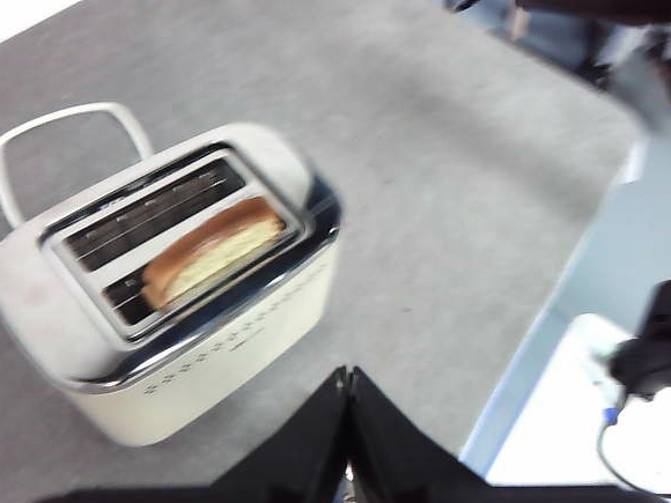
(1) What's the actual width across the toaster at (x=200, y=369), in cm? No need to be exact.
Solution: It measures about 25 cm.
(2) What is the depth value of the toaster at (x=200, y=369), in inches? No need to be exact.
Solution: 16 in.
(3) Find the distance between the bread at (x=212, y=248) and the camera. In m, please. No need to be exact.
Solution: 0.38 m or so.
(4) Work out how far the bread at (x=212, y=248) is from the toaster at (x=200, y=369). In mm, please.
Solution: I get 96 mm.
